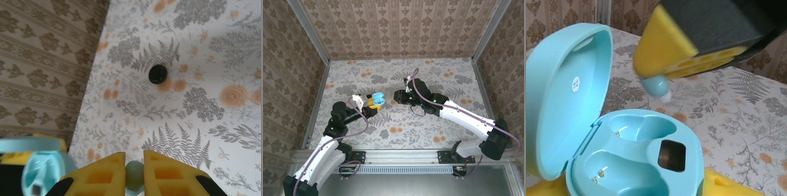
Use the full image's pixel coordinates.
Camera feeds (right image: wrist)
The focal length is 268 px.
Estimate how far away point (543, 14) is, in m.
0.762
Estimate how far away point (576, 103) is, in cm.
9.8
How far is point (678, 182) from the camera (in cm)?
7.3
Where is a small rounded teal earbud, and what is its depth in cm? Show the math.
Location: (657, 87)
Opposite edges: (645, 90), (669, 87)
Size in the image = sqrt((669 - 645)^2 + (90 - 87)^2) = 24 px
Actual size: about 1.5 cm
Distance from the camera = focal length * actual size / size in the image = 268 * 1.5 / 24 = 16.8 cm
